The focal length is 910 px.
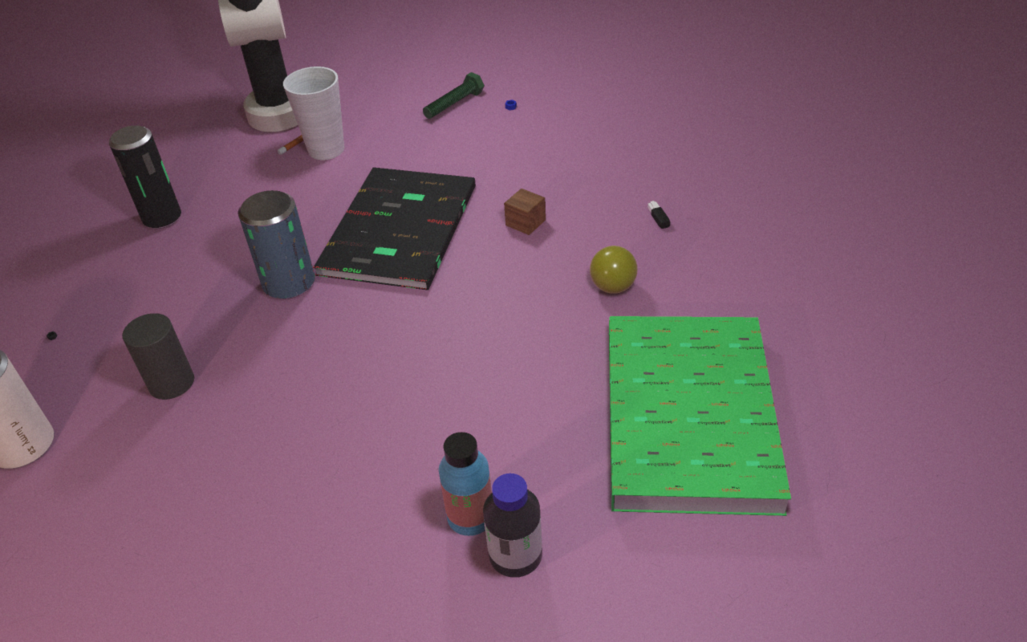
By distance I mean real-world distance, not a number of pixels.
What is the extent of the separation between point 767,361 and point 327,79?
0.735 metres

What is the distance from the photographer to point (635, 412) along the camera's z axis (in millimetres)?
926

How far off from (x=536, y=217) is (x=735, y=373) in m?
0.356

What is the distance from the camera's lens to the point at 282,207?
41.30 inches

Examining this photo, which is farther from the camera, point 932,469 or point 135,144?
point 135,144

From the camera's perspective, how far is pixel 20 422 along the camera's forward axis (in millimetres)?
919

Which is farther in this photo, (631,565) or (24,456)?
(24,456)

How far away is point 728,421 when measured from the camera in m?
0.911

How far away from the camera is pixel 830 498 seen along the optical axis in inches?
34.40

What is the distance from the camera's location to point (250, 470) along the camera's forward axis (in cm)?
93.3

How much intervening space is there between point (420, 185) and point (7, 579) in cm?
67.9

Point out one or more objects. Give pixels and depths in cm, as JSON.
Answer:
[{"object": "bottle", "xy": [464, 484], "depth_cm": 81.0}, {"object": "can", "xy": [145, 176], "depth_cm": 117.2}]

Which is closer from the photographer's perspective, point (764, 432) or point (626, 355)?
point (764, 432)

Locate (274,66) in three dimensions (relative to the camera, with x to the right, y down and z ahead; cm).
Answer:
(-35.3, -37.6, 134.0)

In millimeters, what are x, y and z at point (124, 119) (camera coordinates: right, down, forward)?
(-616, -319, 1441)

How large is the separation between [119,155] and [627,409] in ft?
2.356

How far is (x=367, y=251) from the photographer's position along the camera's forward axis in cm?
115.4

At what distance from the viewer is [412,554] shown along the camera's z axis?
853 millimetres
